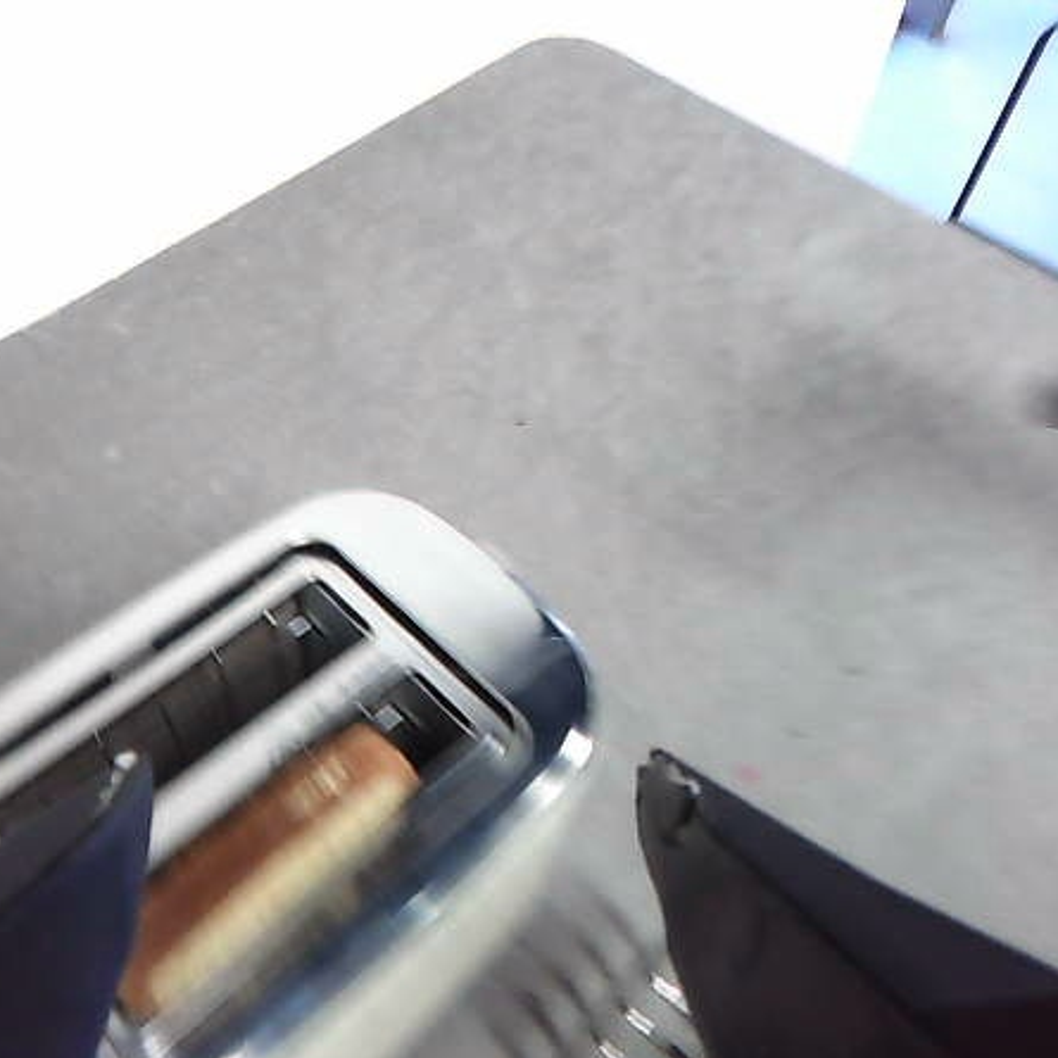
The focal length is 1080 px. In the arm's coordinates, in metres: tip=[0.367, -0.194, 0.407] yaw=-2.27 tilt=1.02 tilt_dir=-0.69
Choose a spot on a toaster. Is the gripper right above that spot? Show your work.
Toaster: pixel (498, 619)
Going straight down, the gripper lands: below the image
Error right in the image ≈ 0.033 m
Error up in the image ≈ 0.167 m
Image right, in the arm's axes = (cos(yaw), sin(yaw)) = (cos(-2.27), sin(-2.27)) = (-0.644, -0.765)
Image up, in the arm's axes = (-sin(yaw), cos(yaw)) = (0.765, -0.644)
Move = error right × image right + error up × image up = 0.033 × (-0.644, -0.765) + 0.167 × (0.765, -0.644) = (0.107, -0.133) m
Goal = tip + move = (0.367, -0.194) + (0.107, -0.133) = (0.474, -0.327) m
Length of the move = √(0.107² + (-0.133)²) = 0.171 m
Lined up (within 0.02 m)? 0.171 ≥ 0.02, so no
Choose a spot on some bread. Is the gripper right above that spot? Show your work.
Bread: pixel (272, 859)
Going straight down, the gripper lands: below the image
Error right in the image ≈ -0.037 m
Error up in the image ≈ 0.060 m
Image right, in the arm's axes = (cos(yaw), sin(yaw)) = (cos(-2.27), sin(-2.27)) = (-0.644, -0.765)
Image up, in the arm's axes = (-sin(yaw), cos(yaw)) = (0.765, -0.644)
Move = error right × image right + error up × image up = -0.037 × (-0.644, -0.765) + 0.060 × (0.765, -0.644) = (0.070, -0.010) m
Goal = tip + move = (0.367, -0.194) + (0.070, -0.010) = (0.437, -0.204) m
Length of the move = √(0.070² + (-0.010)²) = 0.071 m
Lined up (within 0.02 m)? 0.071 ≥ 0.02, so no
